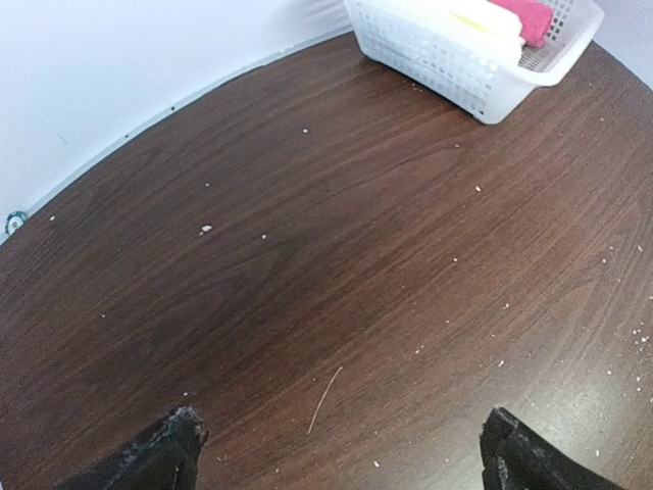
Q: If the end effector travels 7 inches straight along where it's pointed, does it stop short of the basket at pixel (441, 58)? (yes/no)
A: yes
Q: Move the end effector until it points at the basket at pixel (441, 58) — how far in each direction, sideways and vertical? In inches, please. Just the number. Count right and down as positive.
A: (+4.0, -5.7)
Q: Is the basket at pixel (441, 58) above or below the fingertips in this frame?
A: above
